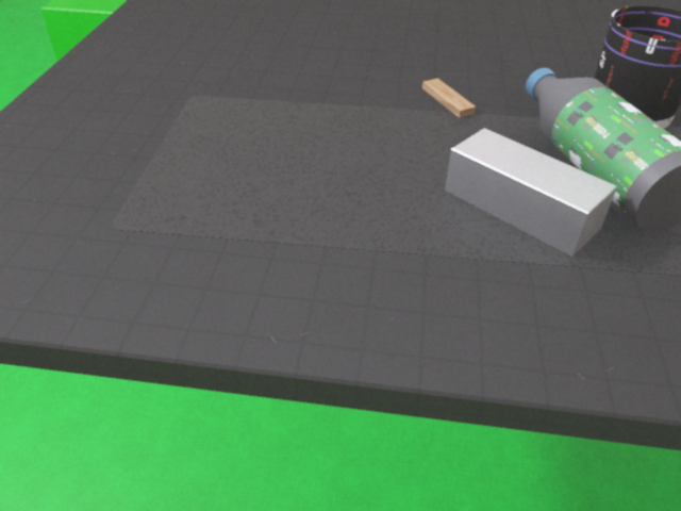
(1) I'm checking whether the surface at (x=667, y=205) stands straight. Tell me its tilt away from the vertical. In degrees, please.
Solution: 0
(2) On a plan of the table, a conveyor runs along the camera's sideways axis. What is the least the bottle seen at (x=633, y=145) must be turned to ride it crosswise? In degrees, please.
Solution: 17
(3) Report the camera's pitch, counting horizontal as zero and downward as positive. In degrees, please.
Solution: 42
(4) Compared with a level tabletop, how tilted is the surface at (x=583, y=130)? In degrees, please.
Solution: 64
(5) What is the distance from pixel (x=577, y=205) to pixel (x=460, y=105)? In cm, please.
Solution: 22.4
